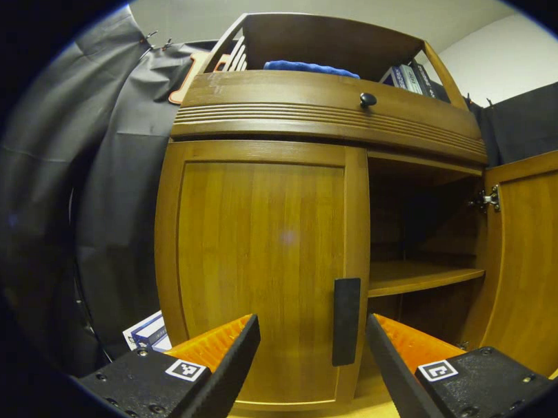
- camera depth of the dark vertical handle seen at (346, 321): 208 mm
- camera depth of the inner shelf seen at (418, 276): 294 mm
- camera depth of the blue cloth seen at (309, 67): 275 mm
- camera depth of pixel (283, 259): 222 mm
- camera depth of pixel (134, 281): 504 mm
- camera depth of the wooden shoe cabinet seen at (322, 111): 239 mm
